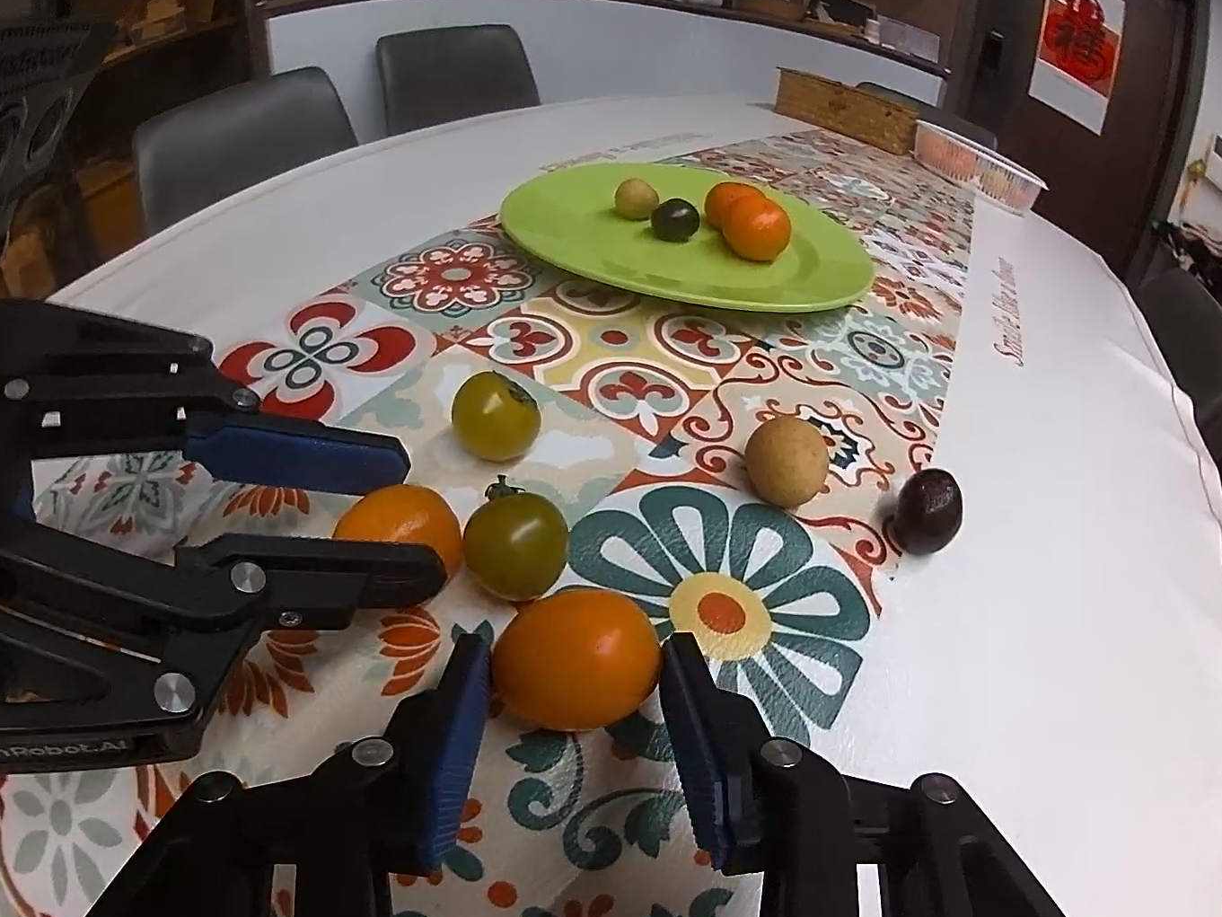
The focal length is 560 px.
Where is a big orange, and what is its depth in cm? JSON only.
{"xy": [579, 656], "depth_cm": 11.1}
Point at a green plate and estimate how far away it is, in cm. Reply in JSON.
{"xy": [559, 215], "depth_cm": 30.4}
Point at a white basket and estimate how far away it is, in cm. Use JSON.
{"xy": [949, 154], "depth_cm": 61.3}
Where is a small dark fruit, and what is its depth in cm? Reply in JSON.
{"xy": [928, 506], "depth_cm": 15.3}
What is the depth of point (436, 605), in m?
0.15
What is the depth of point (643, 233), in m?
0.30
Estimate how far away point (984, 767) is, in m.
0.12
